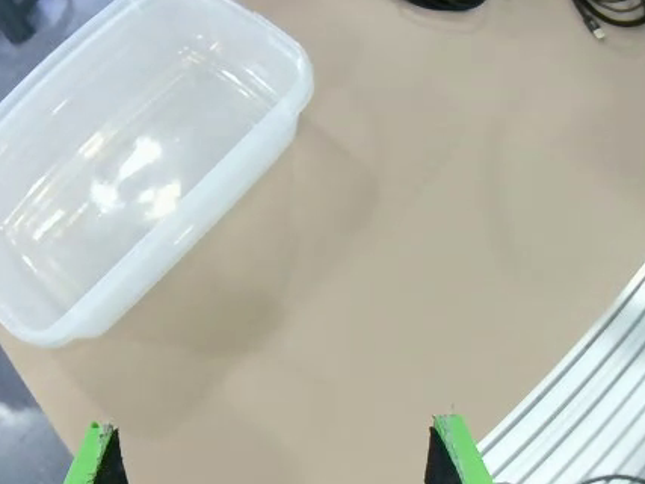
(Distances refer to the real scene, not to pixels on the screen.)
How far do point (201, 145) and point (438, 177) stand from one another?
0.237 meters

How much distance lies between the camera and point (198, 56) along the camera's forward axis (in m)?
0.554

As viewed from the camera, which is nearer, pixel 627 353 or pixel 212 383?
pixel 212 383

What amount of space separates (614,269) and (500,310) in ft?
0.449

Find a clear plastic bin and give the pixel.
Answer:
(286, 56)

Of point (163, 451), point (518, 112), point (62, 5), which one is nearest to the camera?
point (163, 451)

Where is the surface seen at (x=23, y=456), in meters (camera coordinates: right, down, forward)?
(-0.834, 0.589, 1.288)

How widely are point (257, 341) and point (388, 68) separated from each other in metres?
0.317

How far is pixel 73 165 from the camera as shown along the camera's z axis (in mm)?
520

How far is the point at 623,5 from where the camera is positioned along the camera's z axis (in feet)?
2.017

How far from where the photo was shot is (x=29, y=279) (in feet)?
1.568

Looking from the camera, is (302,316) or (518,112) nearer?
(302,316)

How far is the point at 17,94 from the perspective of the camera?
0.439 metres

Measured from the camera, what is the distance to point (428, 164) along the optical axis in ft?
1.762

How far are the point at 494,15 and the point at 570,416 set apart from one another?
0.489 metres

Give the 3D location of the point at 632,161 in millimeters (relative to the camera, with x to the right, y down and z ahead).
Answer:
(346, -96, 543)

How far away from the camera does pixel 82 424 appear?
45.9cm

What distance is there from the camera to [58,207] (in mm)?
512
